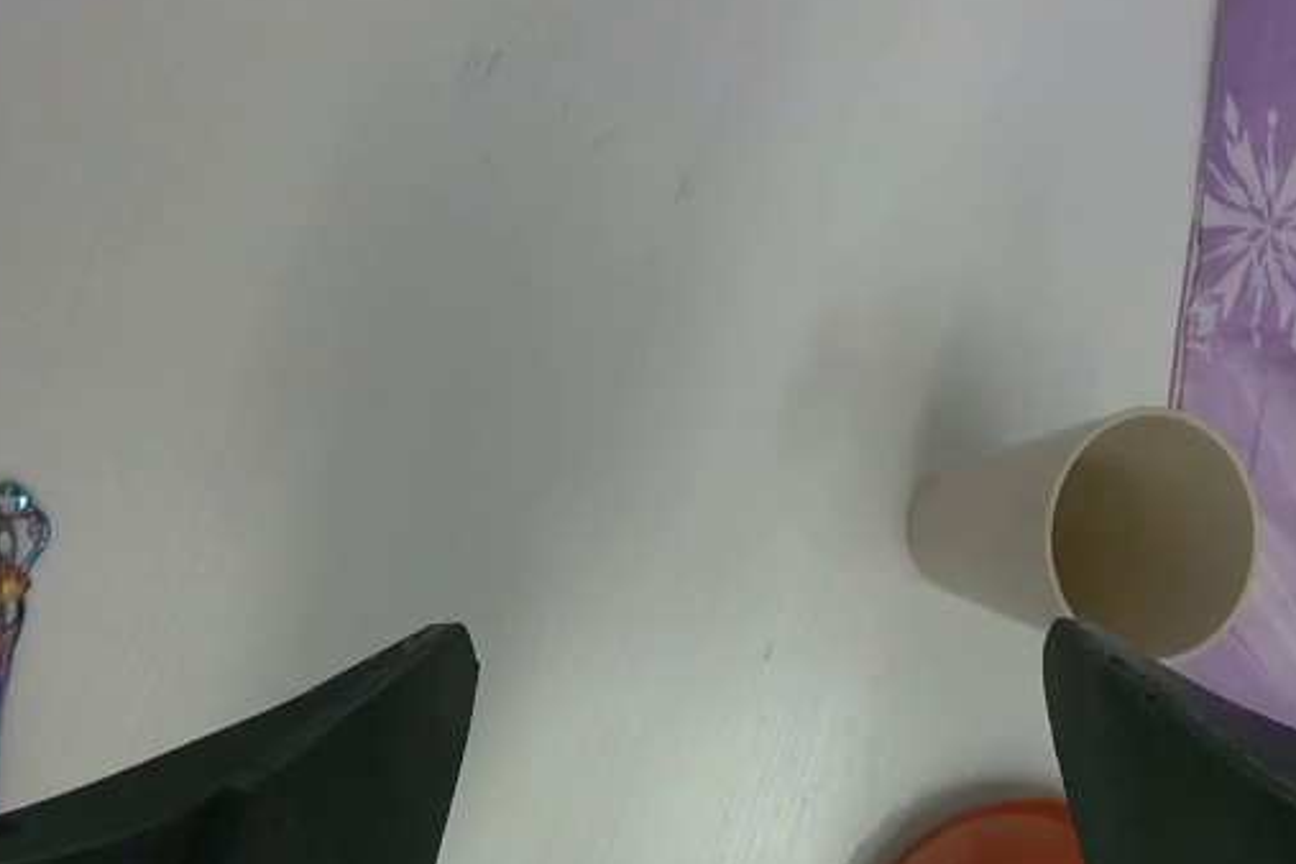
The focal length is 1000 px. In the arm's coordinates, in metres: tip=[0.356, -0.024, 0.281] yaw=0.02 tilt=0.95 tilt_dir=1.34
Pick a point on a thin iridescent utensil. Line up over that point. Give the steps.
Thin iridescent utensil: at (6, 525)
Going straight down, the gripper lands at: (549, 586)
Offset right in the image ≈ -0.188 m
Offset up in the image ≈ 0.024 m
Image right, in the arm's axes = (cos(yaw), sin(yaw)) = (cos(0.02), sin(0.02)) = (1.000, 0.020)
Image up, in the arm's axes = (-sin(yaw), cos(yaw)) = (-0.020, 1.000)
Move = offset right × image right + offset up × image up = -0.188 × (1.000, 0.020) + 0.024 × (-0.020, 1.000) = (-0.188, 0.020) m
Target = tip + move = (0.356, -0.024) + (-0.188, 0.020) = (0.168, -0.004) m
Length of the move = √((-0.188)² + 0.020²) = 0.189 m
Already lined up (within 0.02 m)? 0.189 ≥ 0.02, so no
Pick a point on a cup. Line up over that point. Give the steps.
Cup: at (1113, 522)
Going straight down, the gripper lands at: (549, 586)
Offset right in the image ≈ 0.218 m
Offset up in the image ≈ 0.024 m
Image right, in the arm's axes = (cos(yaw), sin(yaw)) = (cos(0.02), sin(0.02)) = (1.000, 0.020)
Image up, in the arm's axes = (-sin(yaw), cos(yaw)) = (-0.020, 1.000)
Move = offset right × image right + offset up × image up = 0.218 × (1.000, 0.020) + 0.024 × (-0.020, 1.000) = (0.218, 0.028) m
Target = tip + move = (0.356, -0.024) + (0.218, 0.028) = (0.574, 0.004) m
Length of the move = √(0.218² + 0.028²) = 0.220 m
Already lined up (within 0.02 m)? 0.220 ≥ 0.02, so no
